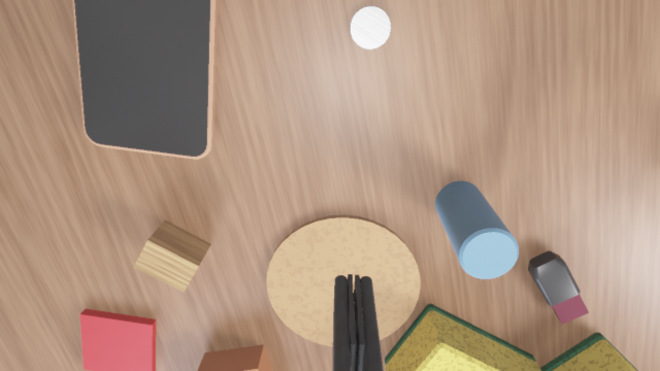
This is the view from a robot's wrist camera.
fingertips to the coaster at (331,256) under 49 millimeters?

No.

Is point (270,319) on the left or right of the gripper as seen in the photo?

With respect to the fingers, point (270,319) is located on the left.

How far forward is the phone, measured from the fingertips along where the gripper points?

The forward offset of the phone from the gripper's fingertips along the tool axis is 88 millimeters.

